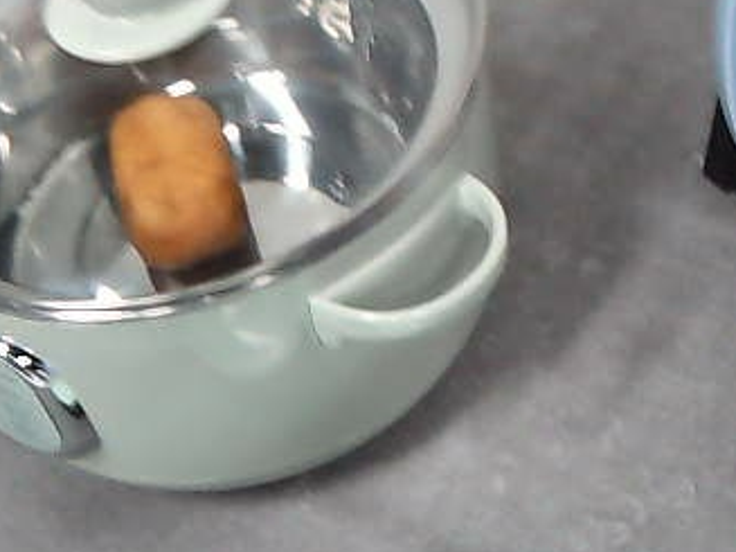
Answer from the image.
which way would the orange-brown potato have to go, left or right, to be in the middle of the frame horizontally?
Right

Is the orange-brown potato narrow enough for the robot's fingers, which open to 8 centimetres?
Yes

